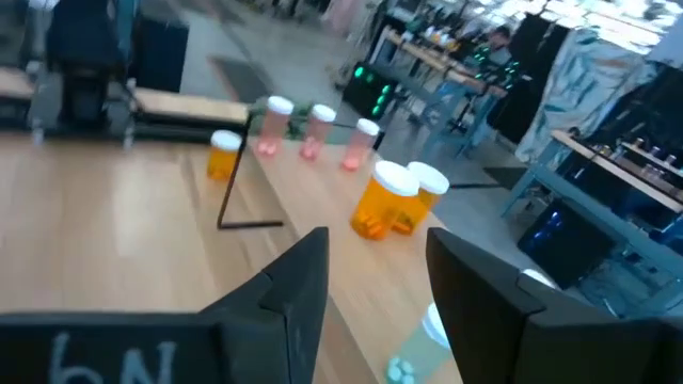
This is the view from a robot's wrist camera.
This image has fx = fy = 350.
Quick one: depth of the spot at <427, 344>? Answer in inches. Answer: The spot at <427, 344> sits about 7.8 in away.
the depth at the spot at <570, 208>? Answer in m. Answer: 2.588 m.
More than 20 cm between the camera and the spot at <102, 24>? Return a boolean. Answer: true
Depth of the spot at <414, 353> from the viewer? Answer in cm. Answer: Estimated at 20.9 cm.
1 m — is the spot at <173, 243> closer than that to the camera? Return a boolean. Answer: true
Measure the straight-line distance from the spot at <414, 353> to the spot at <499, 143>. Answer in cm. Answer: 568.7 cm
